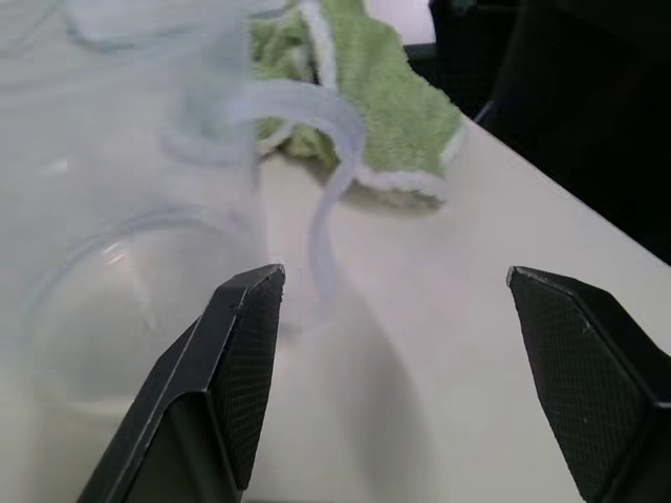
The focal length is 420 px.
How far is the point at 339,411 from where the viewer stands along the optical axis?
0.442 feet

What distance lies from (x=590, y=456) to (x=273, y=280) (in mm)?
66

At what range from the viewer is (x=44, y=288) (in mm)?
157

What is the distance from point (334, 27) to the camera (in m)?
0.203

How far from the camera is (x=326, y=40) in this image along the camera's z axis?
20.2cm

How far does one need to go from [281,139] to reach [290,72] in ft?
0.129

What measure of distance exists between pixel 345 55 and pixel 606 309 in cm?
17.7

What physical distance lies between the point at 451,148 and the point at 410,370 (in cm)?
12.1

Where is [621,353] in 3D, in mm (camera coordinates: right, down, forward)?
(43, 15, 61)

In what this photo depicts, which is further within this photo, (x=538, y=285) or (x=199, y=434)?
(x=538, y=285)

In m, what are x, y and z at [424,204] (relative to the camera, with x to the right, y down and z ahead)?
(0.047, -0.024, 0.212)

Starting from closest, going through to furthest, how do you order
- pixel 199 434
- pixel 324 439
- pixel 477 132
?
pixel 199 434 < pixel 324 439 < pixel 477 132

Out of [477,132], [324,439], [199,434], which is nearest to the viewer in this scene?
[199,434]

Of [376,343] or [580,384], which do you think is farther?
[376,343]

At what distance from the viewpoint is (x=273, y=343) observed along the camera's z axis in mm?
89

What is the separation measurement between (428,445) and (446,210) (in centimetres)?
12.1

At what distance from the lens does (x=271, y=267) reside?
3.82 inches

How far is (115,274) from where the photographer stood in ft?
0.541

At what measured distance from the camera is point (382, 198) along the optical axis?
0.201 metres

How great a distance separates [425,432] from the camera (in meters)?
0.132

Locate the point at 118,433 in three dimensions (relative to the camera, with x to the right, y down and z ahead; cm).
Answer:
(-2.8, 2.4, 5.4)

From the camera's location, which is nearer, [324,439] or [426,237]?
[324,439]

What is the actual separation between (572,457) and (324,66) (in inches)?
7.46
